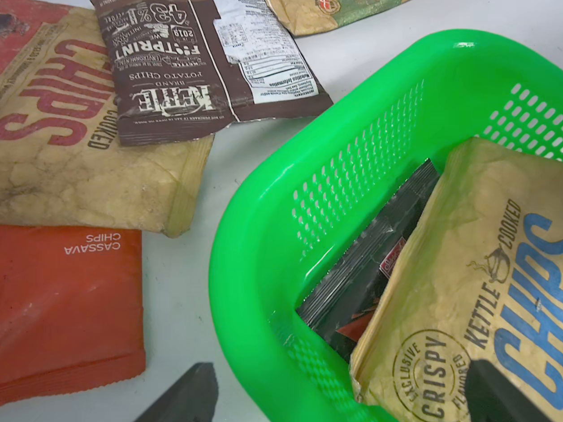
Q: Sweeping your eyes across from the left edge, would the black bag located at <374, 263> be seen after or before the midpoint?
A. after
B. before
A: A
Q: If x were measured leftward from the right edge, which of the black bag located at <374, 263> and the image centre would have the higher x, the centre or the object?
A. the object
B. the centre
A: B
